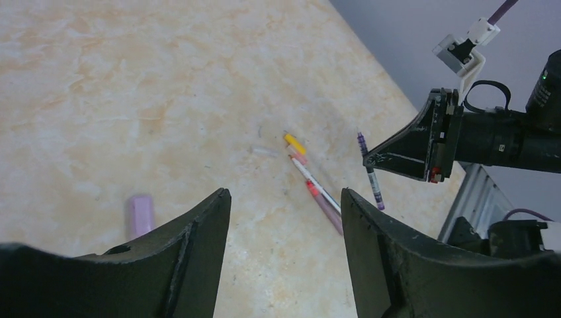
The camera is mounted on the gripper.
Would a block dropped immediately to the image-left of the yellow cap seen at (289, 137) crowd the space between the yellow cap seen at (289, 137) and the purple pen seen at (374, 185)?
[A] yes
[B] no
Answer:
[B]
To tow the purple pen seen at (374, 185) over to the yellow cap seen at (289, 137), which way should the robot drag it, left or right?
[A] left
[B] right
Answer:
[A]
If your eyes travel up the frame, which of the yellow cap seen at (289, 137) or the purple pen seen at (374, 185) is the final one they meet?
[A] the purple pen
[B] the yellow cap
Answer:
[B]
